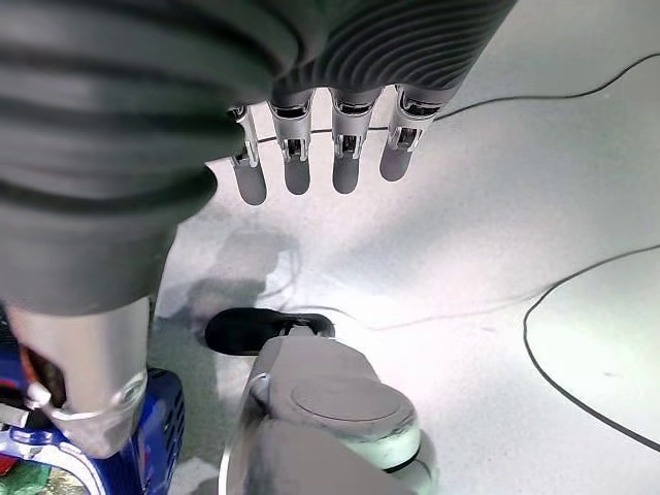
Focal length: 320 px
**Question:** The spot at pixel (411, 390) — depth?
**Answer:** 21.3 in

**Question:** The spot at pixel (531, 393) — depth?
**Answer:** 22.1 in

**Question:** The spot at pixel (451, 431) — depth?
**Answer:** 21.3 in

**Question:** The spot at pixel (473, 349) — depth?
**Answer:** 22.0 in

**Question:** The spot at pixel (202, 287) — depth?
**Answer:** 20.9 in

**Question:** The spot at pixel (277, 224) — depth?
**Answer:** 21.6 in

